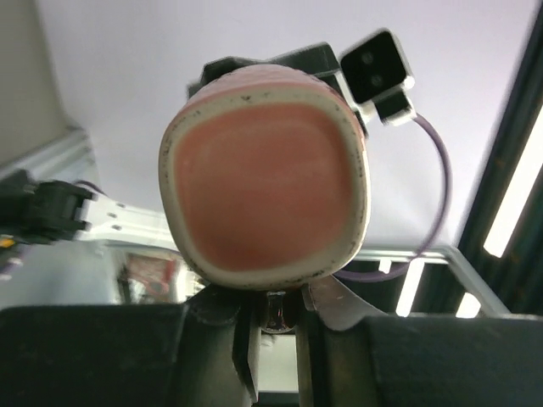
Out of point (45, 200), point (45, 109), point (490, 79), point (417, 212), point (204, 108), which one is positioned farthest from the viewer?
point (417, 212)

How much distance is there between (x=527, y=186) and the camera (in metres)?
2.015

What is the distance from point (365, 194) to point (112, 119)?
78.1 cm

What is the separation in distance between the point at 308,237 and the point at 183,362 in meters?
0.048

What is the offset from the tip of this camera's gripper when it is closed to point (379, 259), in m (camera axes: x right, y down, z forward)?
(0.281, 0.130, 0.748)

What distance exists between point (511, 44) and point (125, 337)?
84.3 cm

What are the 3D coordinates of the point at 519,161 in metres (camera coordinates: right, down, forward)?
(1.572, -0.274, 2.113)

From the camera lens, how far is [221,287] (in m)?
0.090

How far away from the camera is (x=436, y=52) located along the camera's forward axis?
66.0 centimetres

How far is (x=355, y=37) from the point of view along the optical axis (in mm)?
658

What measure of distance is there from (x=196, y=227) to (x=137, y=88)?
0.722 m

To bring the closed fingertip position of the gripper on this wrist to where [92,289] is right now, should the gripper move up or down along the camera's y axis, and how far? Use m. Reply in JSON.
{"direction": "down", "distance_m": 0.192}

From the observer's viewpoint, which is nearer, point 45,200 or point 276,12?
point 45,200

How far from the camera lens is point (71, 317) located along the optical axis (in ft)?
0.110

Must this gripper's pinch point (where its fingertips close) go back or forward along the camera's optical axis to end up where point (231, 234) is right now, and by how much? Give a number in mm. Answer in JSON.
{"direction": "back", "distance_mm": 68}

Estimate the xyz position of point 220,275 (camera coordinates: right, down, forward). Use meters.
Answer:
(-0.014, 0.019, 0.085)

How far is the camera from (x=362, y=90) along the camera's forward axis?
0.249m

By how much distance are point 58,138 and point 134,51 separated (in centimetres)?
23.3

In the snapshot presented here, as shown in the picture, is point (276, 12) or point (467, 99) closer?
point (276, 12)

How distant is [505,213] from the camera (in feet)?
7.190

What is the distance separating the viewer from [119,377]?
0.030m

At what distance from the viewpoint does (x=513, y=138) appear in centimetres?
220.6

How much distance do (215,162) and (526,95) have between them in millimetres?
2674

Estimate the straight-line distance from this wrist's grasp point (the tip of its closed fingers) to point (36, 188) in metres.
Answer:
0.454

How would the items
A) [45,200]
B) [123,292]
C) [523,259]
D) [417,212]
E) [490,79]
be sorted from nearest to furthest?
[45,200]
[490,79]
[417,212]
[123,292]
[523,259]

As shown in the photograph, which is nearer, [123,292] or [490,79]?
[490,79]

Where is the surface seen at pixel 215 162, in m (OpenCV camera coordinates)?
(-0.014, -0.010, 0.076)
